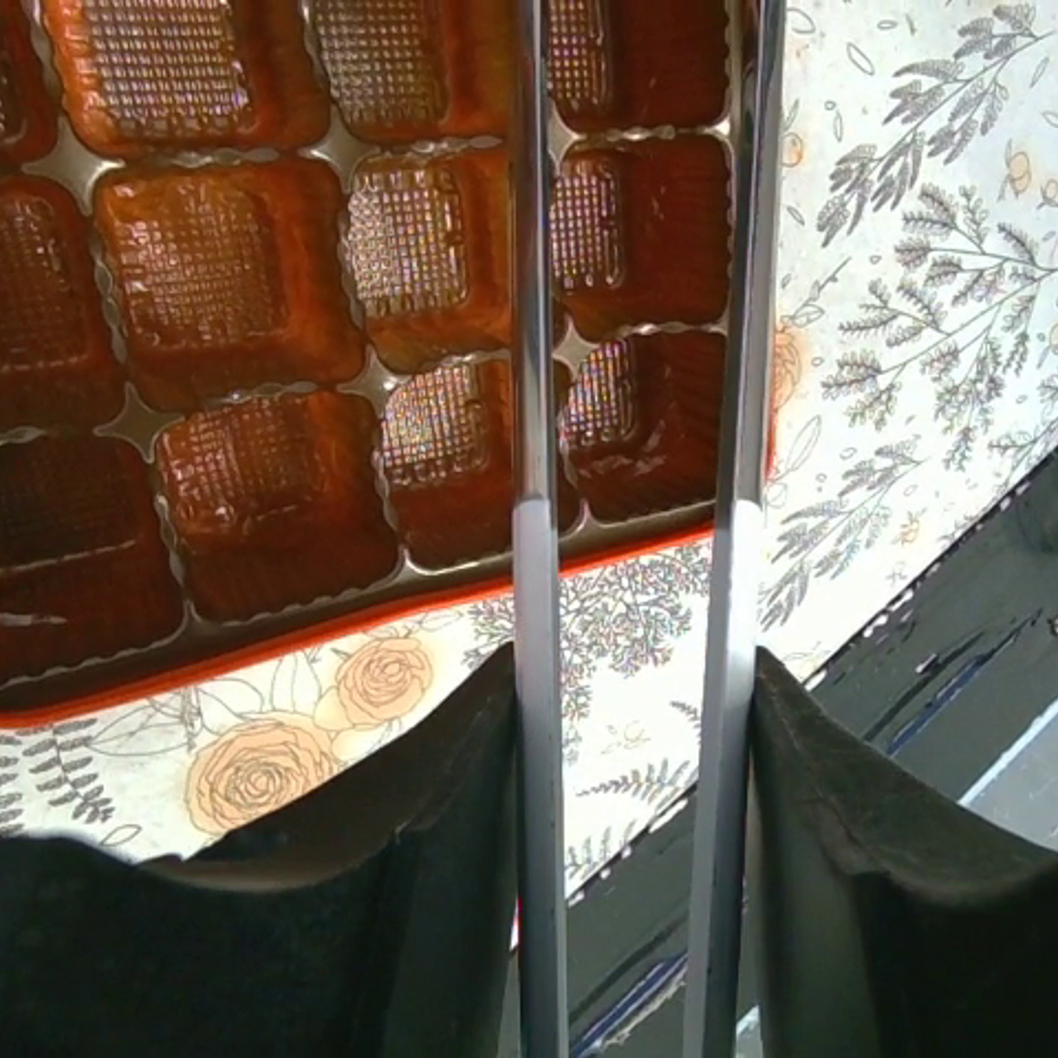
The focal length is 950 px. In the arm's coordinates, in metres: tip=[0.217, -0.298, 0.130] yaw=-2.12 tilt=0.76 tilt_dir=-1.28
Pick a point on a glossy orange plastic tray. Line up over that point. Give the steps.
Glossy orange plastic tray: at (111, 236)
Spot straight below the gripper: (459, 529)
Offset right in the picture ≈ -0.058 m
Offset up in the picture ≈ 0.062 m
Picture right, in the arm's axes = (cos(yaw), sin(yaw)) = (cos(-2.12), sin(-2.12)) = (-0.522, -0.853)
Picture up, in the arm's axes = (-sin(yaw), cos(yaw)) = (0.853, -0.522)
Move = offset right × picture right + offset up × picture up = -0.058 × (-0.522, -0.853) + 0.062 × (0.853, -0.522) = (0.083, 0.017) m
Target = tip + move = (0.217, -0.298) + (0.083, 0.017) = (0.300, -0.281) m
Distance to move = √(0.083² + 0.017²) = 0.085 m
Lined up already (within 0.02 m)? 0.085 ≥ 0.02, so no
